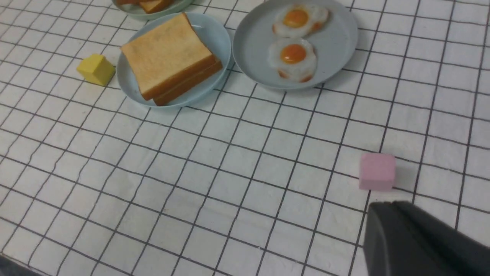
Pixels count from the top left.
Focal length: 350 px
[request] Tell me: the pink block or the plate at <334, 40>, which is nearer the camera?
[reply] the pink block
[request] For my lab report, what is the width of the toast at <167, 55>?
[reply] 0.110 metres
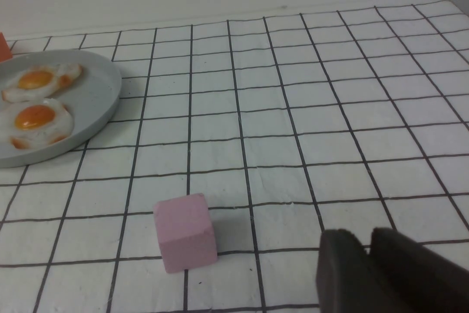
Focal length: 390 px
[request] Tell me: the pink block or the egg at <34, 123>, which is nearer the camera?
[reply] the pink block
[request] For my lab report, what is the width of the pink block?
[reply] 0.034 metres
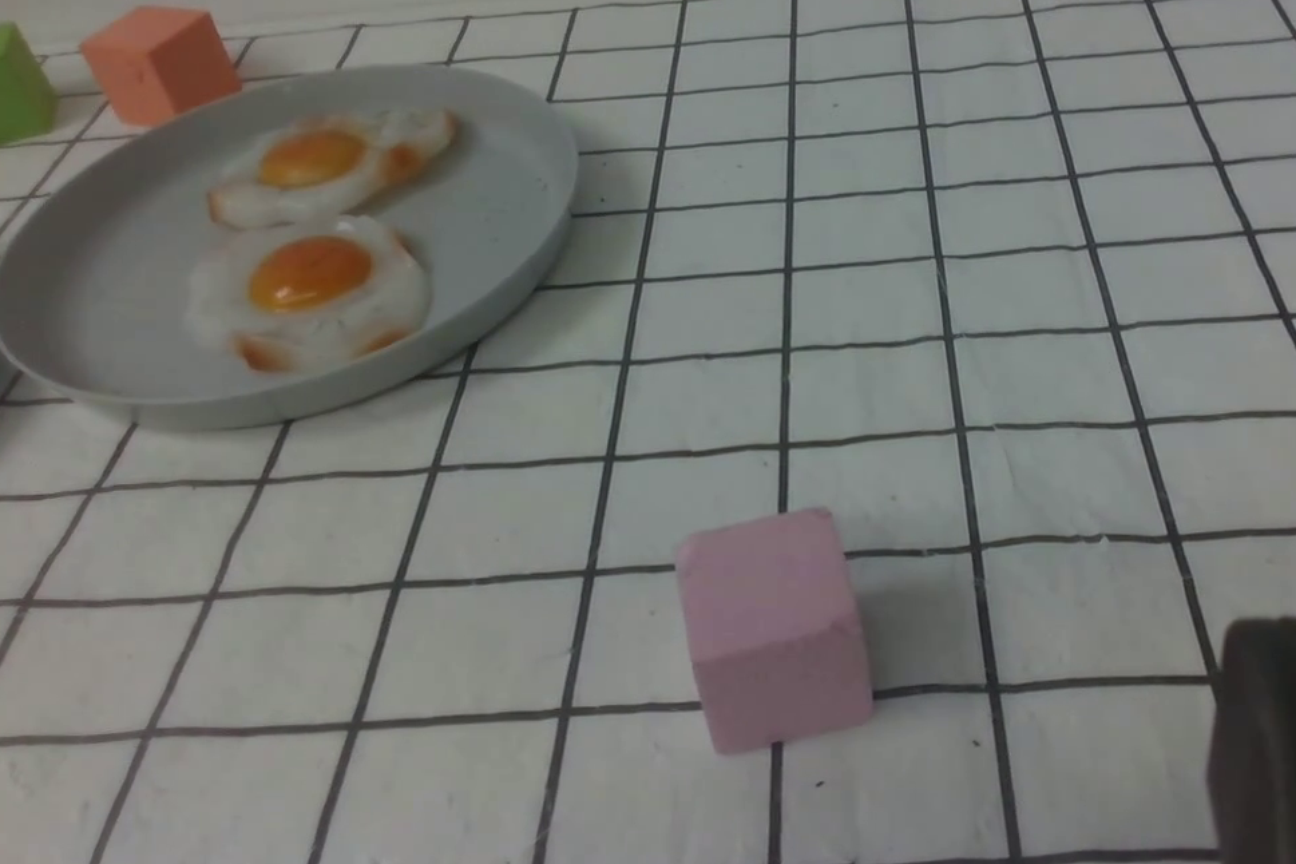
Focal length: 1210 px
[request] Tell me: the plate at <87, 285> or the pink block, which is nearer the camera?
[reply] the pink block
